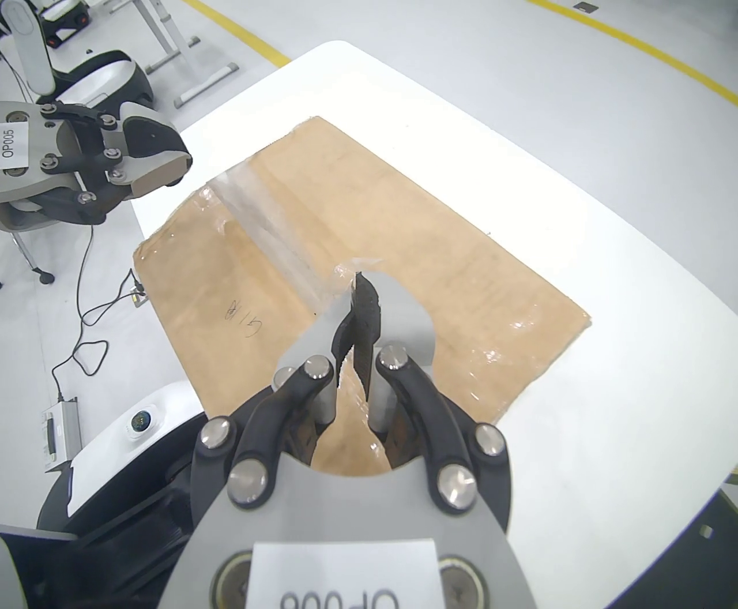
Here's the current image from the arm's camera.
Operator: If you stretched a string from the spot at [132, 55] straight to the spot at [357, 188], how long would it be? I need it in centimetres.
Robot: 312.0 centimetres.
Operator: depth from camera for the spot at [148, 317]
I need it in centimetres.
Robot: 116.2 centimetres.
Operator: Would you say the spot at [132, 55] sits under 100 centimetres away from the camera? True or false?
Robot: False.
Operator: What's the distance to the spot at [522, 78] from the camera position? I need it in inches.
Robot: 49.8 inches.
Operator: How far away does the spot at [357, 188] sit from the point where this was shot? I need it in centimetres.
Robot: 24.2 centimetres.
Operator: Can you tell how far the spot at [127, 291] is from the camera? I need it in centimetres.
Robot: 123.9 centimetres.
